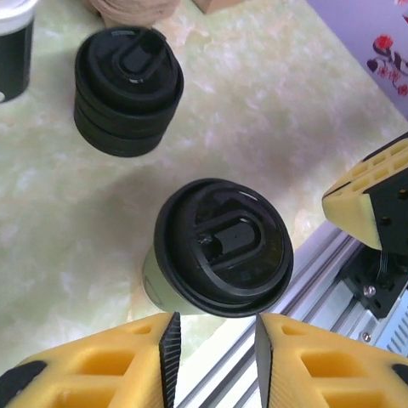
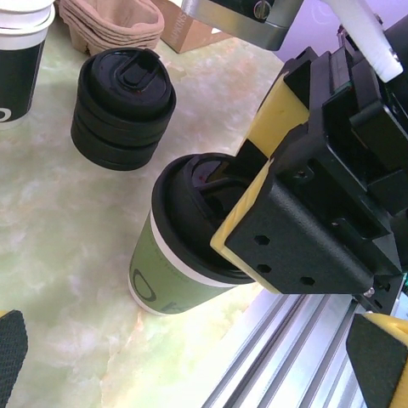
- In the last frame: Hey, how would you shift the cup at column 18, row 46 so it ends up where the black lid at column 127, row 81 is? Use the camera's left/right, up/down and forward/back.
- right 7.2 cm, down 0.9 cm, forward 4.6 cm
